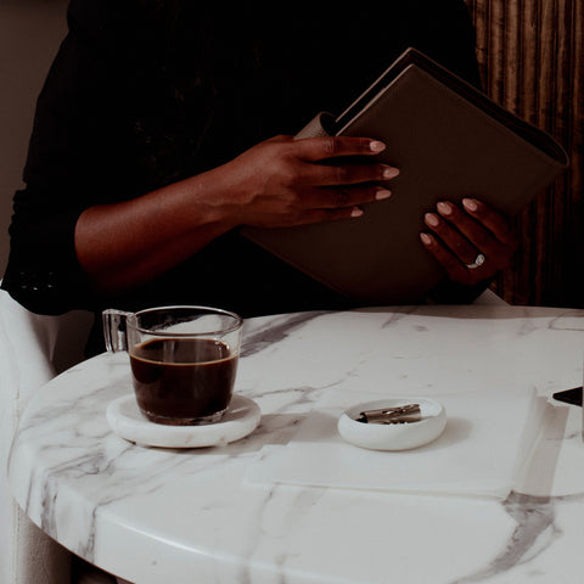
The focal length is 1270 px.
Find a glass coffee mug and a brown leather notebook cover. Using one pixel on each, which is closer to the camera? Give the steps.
Glass coffee mug: pixel (179, 360), depth ≈ 92.4 cm
Brown leather notebook cover: pixel (430, 173), depth ≈ 123.5 cm
Comparison: 92.4 < 123.5
Closer to the camera: glass coffee mug
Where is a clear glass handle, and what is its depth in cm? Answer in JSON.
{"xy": [114, 329], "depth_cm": 102.4}
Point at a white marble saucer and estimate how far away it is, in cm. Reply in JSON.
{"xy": [183, 434], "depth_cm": 90.2}
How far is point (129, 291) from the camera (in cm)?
145.7
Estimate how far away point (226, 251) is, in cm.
149.0
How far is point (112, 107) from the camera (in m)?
1.464
